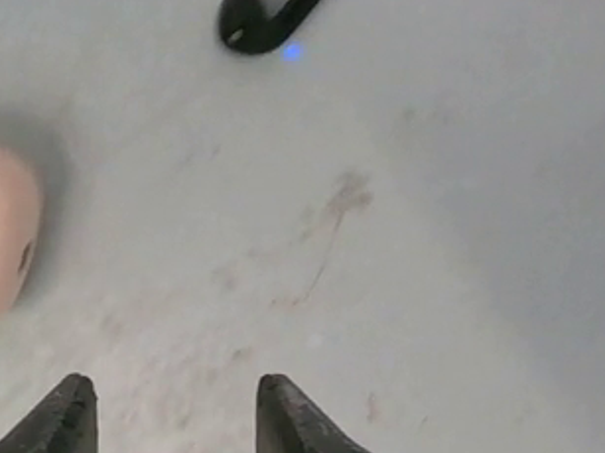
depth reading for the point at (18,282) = 9 inches.
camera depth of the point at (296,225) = 9 inches.
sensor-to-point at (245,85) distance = 9 inches.
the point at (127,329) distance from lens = 9 inches.
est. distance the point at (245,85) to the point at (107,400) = 4 inches.
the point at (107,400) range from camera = 10 inches.
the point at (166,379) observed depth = 9 inches.
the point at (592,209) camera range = 8 inches.
